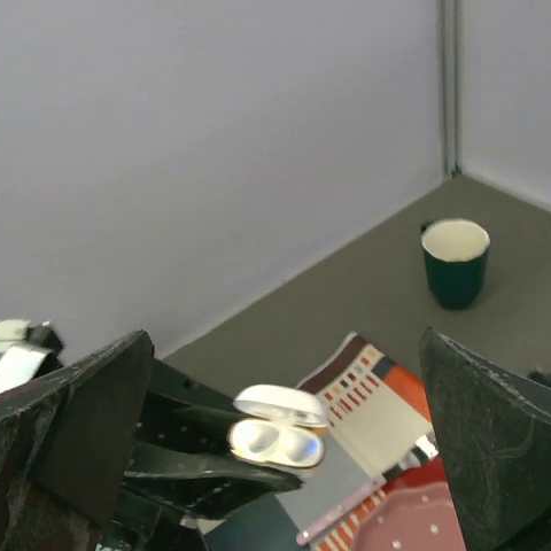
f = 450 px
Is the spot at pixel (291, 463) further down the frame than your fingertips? Yes
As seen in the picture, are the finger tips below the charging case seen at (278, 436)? No
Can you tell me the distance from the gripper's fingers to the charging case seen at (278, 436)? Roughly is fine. Approximately 116 mm
